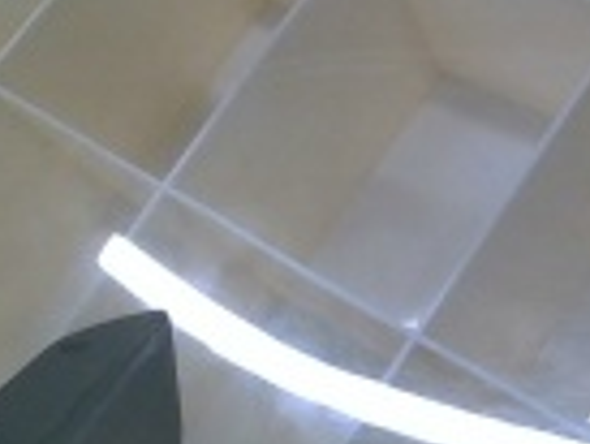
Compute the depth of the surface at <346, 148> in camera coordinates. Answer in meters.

0.199 meters

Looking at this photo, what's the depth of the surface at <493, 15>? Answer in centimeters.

17.5 centimeters

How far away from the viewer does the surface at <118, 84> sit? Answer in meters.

0.225 meters

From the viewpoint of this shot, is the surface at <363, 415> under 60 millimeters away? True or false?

false

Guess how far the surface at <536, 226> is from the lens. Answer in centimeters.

14.9 centimeters

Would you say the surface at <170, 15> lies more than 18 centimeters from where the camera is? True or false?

true

